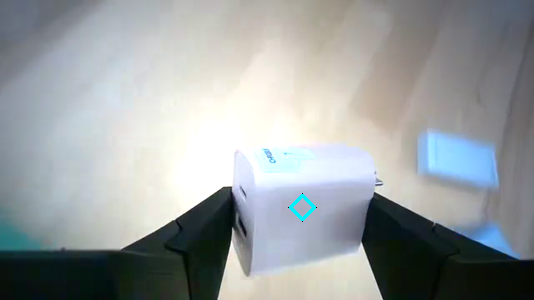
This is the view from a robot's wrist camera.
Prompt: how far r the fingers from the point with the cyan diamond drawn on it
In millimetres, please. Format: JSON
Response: {"estimate_mm": 26}

